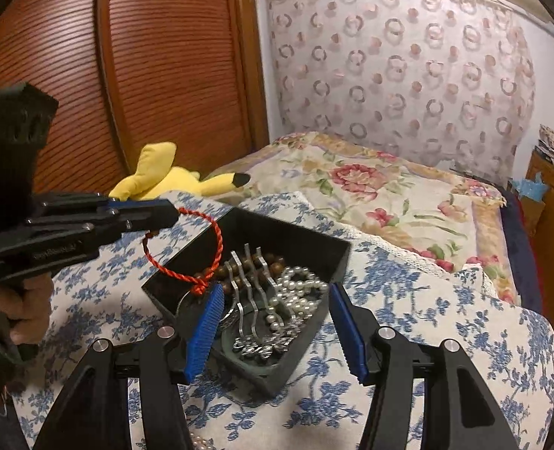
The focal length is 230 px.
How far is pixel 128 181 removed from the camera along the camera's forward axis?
0.53m

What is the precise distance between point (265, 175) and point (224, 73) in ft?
1.99

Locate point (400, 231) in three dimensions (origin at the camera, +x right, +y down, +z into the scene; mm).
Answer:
(399, 19, 678)

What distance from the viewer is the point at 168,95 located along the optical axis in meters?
0.78

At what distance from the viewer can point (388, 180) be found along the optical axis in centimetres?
95.3

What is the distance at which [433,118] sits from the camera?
1369 millimetres

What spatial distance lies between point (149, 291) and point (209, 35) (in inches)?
45.93

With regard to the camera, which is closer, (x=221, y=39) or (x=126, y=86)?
(x=126, y=86)

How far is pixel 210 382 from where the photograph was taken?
15.1cm

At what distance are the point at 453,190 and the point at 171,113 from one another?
1.30m

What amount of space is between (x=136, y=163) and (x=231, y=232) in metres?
0.76

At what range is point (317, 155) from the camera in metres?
1.16

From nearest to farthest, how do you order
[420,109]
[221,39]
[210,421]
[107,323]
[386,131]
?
1. [210,421]
2. [107,323]
3. [221,39]
4. [420,109]
5. [386,131]

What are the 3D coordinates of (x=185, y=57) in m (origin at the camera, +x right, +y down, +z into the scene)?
(-0.394, -0.734, 0.760)

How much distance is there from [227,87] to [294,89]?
43.20 inches

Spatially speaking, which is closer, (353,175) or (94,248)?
(94,248)

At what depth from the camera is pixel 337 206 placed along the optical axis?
2.642 feet

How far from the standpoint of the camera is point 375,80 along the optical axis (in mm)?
1472

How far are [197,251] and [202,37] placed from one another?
3.599 ft

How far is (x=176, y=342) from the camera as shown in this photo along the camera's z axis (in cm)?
7.0

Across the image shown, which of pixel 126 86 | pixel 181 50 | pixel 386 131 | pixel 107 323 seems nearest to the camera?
pixel 107 323

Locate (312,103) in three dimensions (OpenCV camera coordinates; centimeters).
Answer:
(32.1, -110.0, 188.0)
